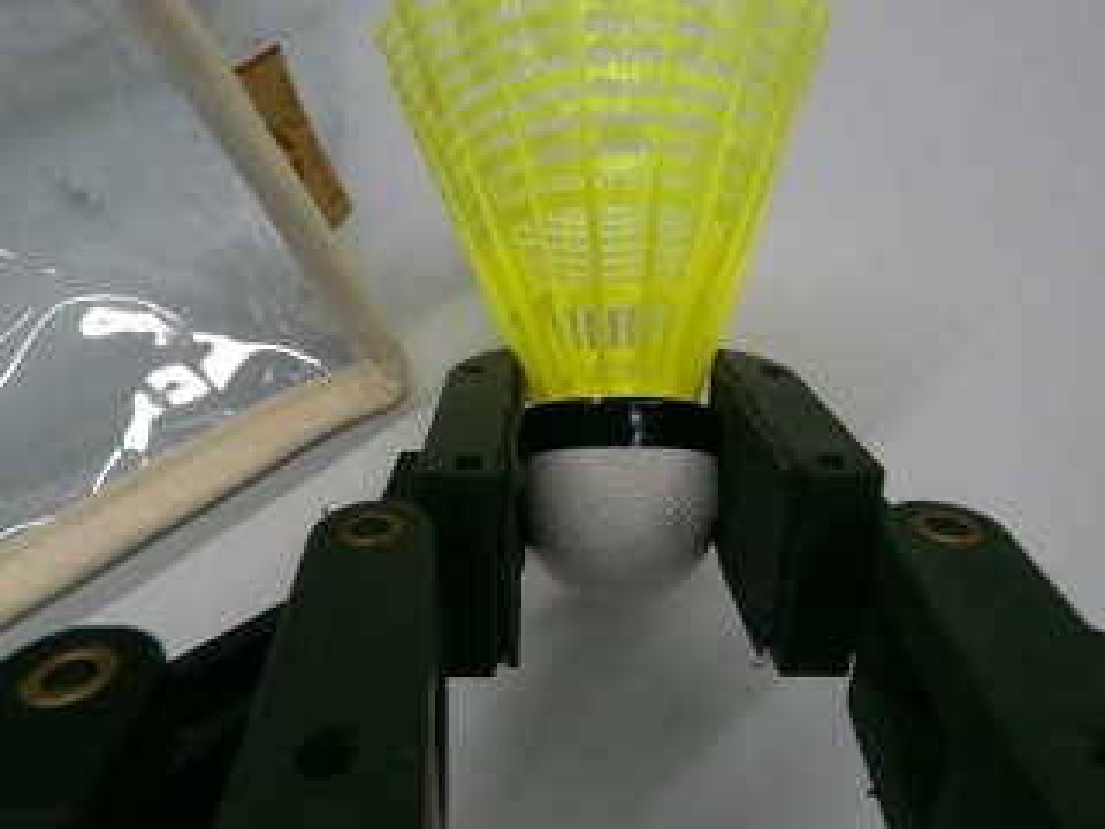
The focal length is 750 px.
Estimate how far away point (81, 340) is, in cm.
15.0
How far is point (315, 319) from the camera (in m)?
0.154
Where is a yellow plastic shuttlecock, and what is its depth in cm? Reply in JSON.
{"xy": [599, 112], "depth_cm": 7.8}
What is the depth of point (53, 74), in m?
0.192
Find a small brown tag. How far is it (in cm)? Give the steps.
Position in the image: (264, 74)
Edges: (257, 60), (348, 215)
Size in the image = √((348 − 257)² + (215 − 60)²) = 180 px
Real size ≈ 3.0 cm
Distance from the camera = focal length × real size ÷ size in the image = 750 × 3.0 ÷ 180 = 12.5 cm
